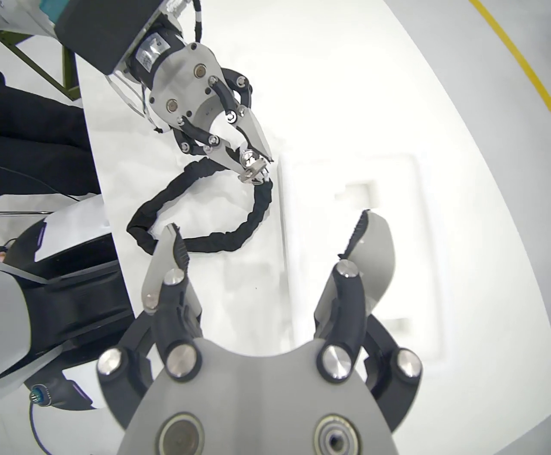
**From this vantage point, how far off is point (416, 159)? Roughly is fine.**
approx. 266 millimetres

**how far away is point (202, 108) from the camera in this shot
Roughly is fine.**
approx. 186 millimetres

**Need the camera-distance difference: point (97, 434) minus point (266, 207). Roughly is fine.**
approx. 494 millimetres

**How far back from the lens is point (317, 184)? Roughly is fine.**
approx. 277 millimetres

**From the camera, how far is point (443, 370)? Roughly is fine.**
approx. 229 millimetres

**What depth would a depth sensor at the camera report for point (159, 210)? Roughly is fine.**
approx. 312 millimetres

